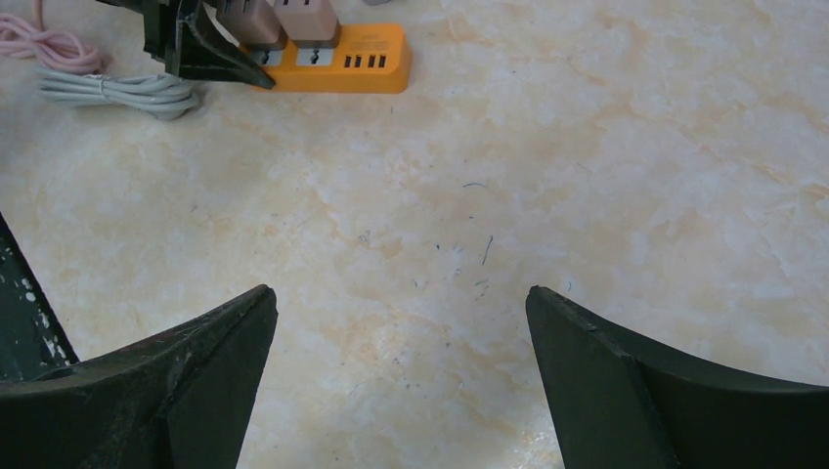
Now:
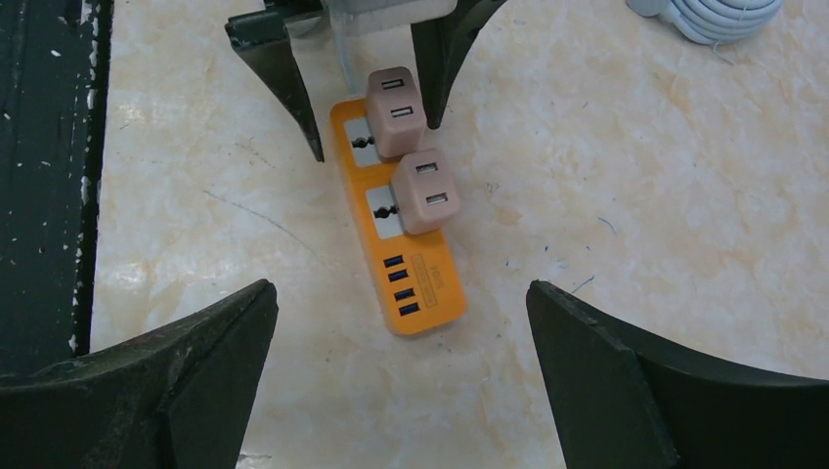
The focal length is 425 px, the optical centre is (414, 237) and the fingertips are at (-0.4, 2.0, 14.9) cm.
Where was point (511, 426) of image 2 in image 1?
[508, 407]
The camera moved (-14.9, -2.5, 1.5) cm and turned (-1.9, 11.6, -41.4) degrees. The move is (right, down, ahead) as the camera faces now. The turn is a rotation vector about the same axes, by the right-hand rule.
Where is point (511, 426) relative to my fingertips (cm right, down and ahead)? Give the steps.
In image 1: (508, 407)
Lens distortion: small
With the camera's turn undone = (508, 407) rotated by (1.9, -11.6, 41.4) degrees = (298, 382)
Parallax in x = 298 - 511 = -213 px
Pixels from centre = 298 - 414 = -116 px
Depth = (focal length × move right - pixels from centre × move ahead) / parallax = (425 × (-14.9) - (-116) × 1.5) / (-213) = (-6332.5 - (-174)) / (-213) = -6158.5 / (-213) = 28.9 cm
Right of the camera ≈ 6.7 cm
Down from the camera ≈ 13.0 cm
Offset = (right, down, depth) - fingertips = (6.7, 13.0, 28.9) - (-0.4, 2.0, 14.9) = (7.1, 11.0, 14.0) cm
Would the fingertips close on that exact spot? no
